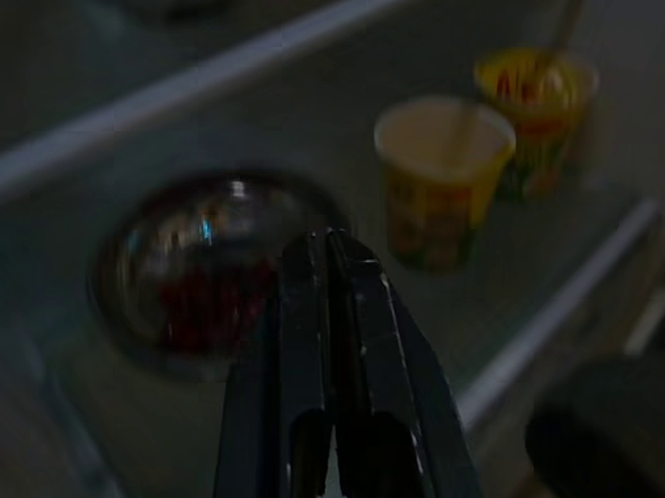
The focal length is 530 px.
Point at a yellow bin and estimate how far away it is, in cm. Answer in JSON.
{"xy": [443, 148], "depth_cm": 41.1}
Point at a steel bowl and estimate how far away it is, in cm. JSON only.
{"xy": [213, 223], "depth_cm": 40.7}
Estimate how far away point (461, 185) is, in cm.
36.3
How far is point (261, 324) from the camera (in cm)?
8.0
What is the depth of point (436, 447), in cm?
6.4
